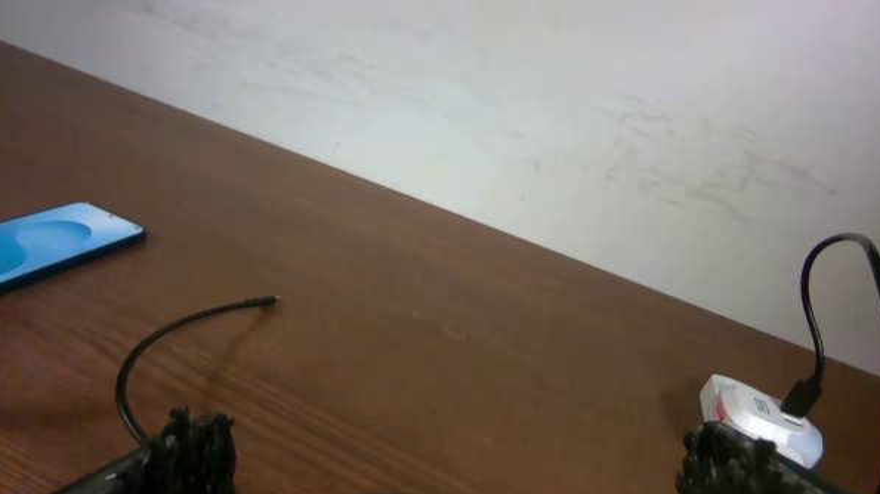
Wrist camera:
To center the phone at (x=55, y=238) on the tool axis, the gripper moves 32.2 centimetres to the left and 6.4 centimetres down.
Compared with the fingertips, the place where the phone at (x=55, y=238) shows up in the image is higher.
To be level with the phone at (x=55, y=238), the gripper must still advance 27.0 centimetres.
